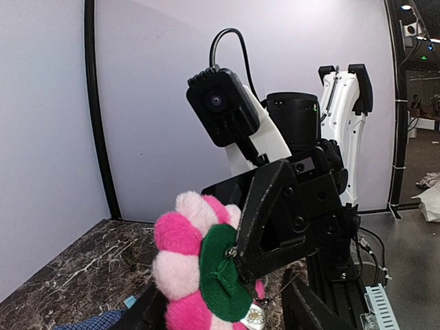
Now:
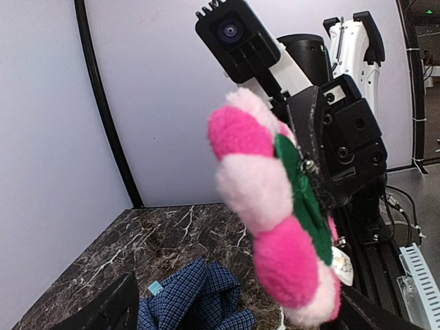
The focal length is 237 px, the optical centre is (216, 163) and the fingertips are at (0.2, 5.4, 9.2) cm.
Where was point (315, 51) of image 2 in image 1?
[308, 110]
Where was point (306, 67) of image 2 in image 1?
[296, 122]
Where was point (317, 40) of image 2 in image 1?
[312, 99]
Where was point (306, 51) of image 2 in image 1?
[299, 109]
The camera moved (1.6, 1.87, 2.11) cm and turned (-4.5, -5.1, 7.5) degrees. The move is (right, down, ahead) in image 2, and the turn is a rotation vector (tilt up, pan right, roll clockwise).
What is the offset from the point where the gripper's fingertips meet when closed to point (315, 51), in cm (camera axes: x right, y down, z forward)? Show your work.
In image 1: (308, 110)
Lens distortion: too large to triangulate
Depth by eye ≈ 19.1 cm
Right of the camera ≈ 9.3 cm
Down from the camera ≈ -10.5 cm
Offset = (right, down, depth) − fingertips = (9.3, -10.5, 19.1) − (0.2, 5.4, 9.2) = (9.1, -15.9, 9.9) cm
Between the fingers? no
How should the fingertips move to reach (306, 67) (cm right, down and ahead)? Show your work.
In image 1: (296, 122)
Lens distortion: too large to triangulate
Depth by eye ≈ 19.4 cm
Right of the camera ≈ 8.2 cm
Down from the camera ≈ -8.8 cm
Offset = (right, down, depth) − fingertips = (8.2, -8.8, 19.4) − (0.2, 5.4, 9.2) = (8.0, -14.2, 10.2) cm
Between the fingers? no
